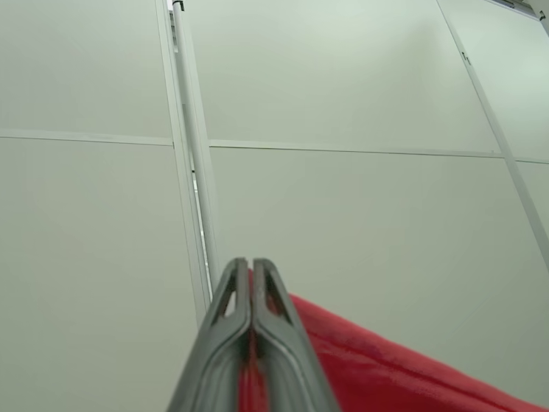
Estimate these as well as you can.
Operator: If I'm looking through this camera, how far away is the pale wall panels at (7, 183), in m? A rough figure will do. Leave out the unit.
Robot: 0.60
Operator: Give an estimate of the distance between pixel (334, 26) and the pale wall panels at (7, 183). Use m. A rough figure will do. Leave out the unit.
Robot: 0.92
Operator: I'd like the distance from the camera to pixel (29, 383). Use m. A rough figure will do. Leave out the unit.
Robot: 0.50
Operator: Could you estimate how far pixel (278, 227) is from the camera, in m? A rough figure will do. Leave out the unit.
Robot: 0.77
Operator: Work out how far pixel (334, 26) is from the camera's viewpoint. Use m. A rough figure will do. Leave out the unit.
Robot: 1.09
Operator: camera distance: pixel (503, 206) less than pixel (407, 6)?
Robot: Yes
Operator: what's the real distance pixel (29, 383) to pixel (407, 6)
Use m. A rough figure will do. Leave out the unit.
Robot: 1.46
